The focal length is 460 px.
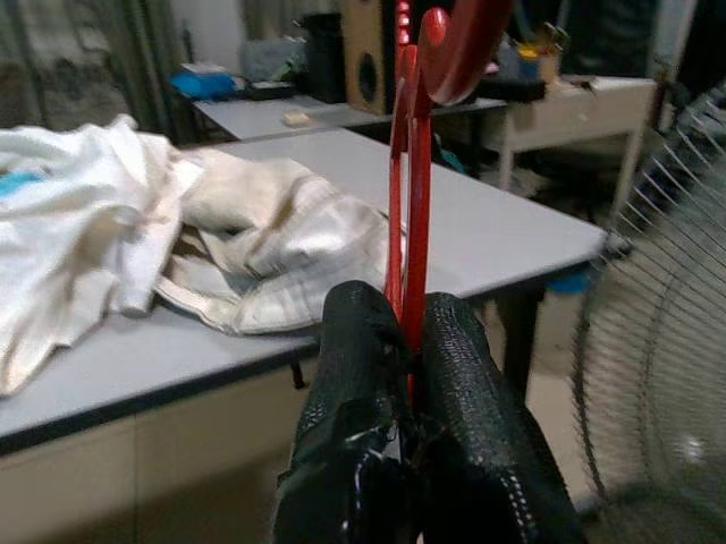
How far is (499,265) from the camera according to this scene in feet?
1.283

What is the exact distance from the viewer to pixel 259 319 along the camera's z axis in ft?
1.041

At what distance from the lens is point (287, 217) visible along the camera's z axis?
32.0cm

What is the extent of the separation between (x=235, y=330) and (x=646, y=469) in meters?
0.292

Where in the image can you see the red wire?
(410,205)

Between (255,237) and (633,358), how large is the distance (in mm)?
272

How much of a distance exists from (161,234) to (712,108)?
0.393 metres

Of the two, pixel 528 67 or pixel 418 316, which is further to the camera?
pixel 528 67

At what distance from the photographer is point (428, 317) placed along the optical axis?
0.270 ft

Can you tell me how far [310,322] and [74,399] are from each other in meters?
0.146

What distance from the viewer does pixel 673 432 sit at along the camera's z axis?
0.284 metres

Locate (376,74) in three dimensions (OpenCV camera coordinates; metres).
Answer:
(0.042, -0.449, 1.059)

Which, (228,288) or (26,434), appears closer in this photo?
(26,434)

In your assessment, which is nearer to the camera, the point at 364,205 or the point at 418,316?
the point at 418,316

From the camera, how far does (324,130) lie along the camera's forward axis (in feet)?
3.178

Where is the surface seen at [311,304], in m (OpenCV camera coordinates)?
(-0.030, 0.023, 0.298)

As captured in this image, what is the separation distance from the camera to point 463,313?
0.082 meters

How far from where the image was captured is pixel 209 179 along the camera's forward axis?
46.2 centimetres
